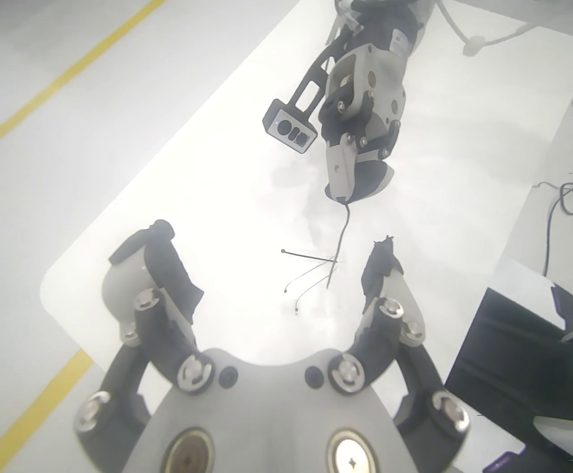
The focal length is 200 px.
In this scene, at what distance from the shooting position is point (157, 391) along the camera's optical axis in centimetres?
28.9

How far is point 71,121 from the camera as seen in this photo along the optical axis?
1.32m

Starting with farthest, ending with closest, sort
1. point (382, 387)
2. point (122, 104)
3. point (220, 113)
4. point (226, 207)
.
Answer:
point (122, 104), point (220, 113), point (226, 207), point (382, 387)

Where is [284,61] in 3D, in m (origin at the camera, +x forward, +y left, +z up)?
(0.434, -0.020, 0.375)

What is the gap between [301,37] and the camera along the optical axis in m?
0.45

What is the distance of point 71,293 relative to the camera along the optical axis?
0.34 metres

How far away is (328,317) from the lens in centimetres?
30.0

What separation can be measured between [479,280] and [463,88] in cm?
37.0

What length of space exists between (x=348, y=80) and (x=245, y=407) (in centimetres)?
23.6

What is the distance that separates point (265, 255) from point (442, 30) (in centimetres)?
61.2

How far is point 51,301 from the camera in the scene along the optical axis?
0.34 meters

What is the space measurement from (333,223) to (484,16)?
1.923 ft

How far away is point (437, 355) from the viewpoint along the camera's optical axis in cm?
27.9

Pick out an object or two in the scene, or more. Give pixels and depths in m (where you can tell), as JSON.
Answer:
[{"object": "thin dark zip tie", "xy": [342, 234]}, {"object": "white table", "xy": [201, 179], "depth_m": 0.377}]

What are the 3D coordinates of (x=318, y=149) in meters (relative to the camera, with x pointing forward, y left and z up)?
(0.375, -0.081, 0.160)

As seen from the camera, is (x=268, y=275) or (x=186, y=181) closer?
(x=268, y=275)

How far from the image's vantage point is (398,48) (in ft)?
0.58

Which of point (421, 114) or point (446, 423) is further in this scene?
point (421, 114)
